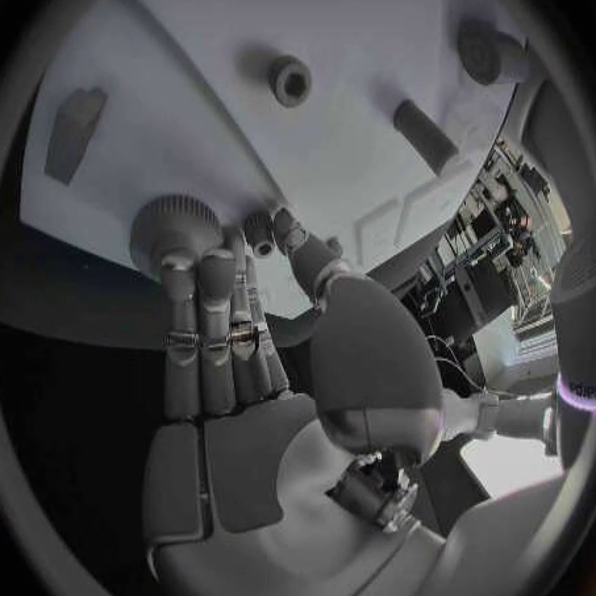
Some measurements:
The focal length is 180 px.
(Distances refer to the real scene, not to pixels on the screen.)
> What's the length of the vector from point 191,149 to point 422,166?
18.0 centimetres
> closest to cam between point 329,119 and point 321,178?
point 329,119
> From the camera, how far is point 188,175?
7.3 centimetres
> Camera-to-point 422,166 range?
12.3 centimetres
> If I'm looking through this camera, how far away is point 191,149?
6.3 centimetres
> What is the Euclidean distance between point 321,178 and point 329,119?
3.3 centimetres
